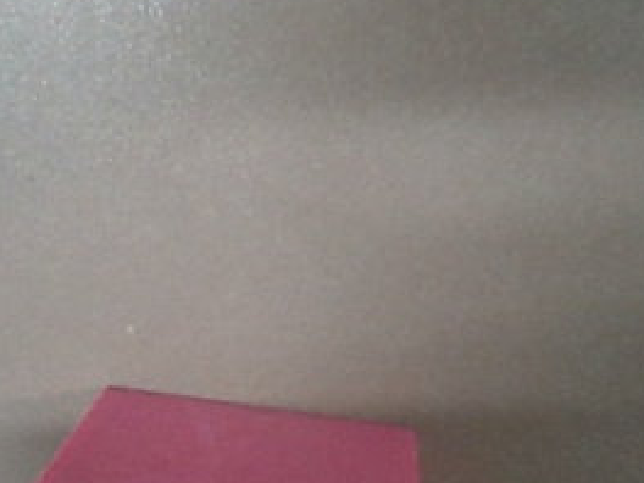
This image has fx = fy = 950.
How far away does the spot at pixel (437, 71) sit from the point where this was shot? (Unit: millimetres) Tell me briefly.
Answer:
160mm, roughly.
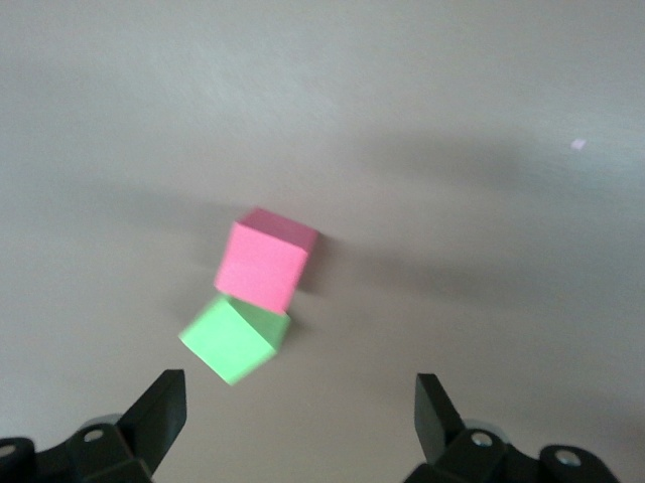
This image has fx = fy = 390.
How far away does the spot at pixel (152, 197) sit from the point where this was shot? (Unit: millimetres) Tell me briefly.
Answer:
365mm, roughly.
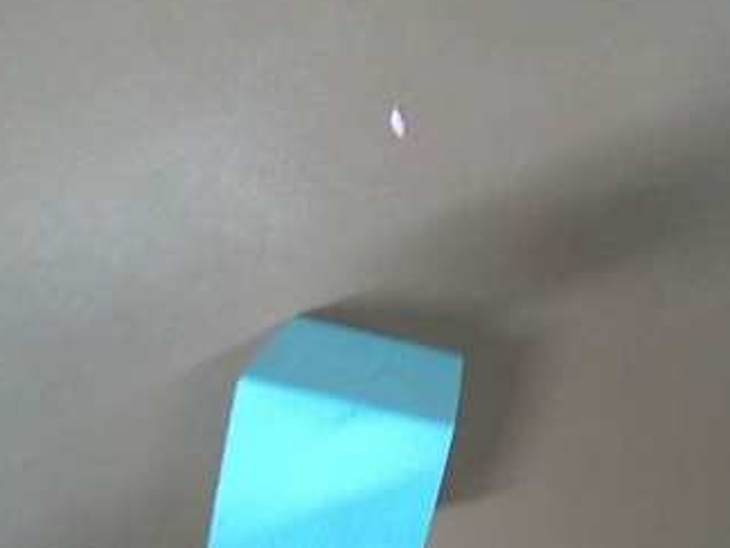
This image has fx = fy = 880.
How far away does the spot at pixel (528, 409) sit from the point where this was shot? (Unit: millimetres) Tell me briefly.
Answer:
291mm, roughly.
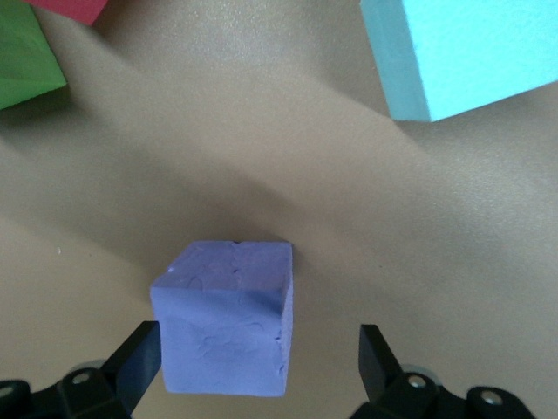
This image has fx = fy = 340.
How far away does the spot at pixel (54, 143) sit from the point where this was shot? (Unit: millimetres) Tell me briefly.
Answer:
195mm, roughly.
